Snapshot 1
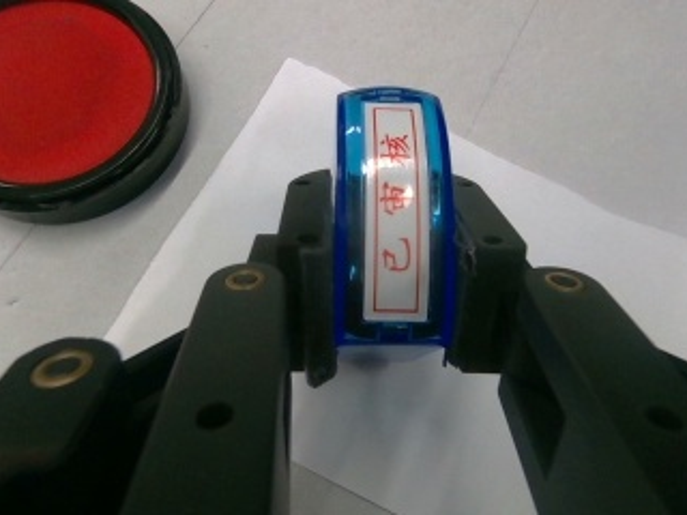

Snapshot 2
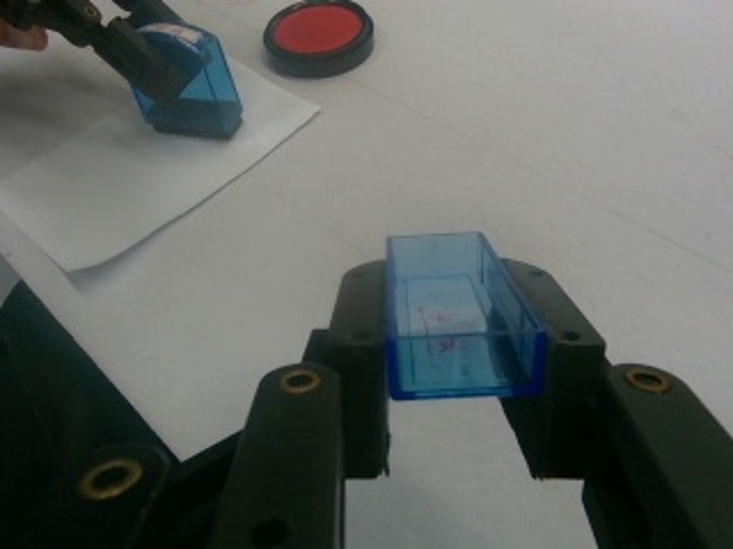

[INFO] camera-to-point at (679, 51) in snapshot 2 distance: 28.9 cm.
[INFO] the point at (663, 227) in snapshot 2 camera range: 21.8 cm.
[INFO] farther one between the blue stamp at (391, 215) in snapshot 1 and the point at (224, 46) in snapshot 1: The point at (224, 46) in snapshot 1.
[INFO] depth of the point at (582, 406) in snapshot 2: 7.3 cm.
